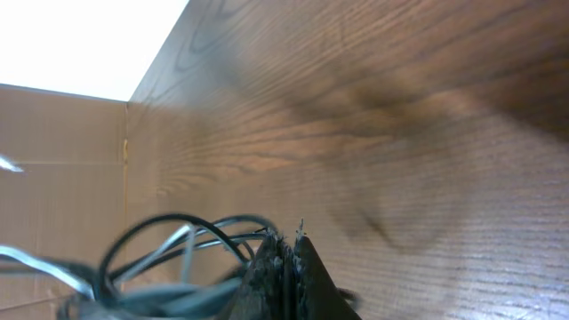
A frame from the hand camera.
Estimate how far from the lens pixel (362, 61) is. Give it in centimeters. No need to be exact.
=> 22cm
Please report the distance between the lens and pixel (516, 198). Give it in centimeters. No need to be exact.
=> 14cm
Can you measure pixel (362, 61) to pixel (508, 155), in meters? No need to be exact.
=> 0.12m
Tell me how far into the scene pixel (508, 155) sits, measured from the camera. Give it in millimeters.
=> 146mm
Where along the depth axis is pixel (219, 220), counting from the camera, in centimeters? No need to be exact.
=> 40cm
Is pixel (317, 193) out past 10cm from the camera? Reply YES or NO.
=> YES
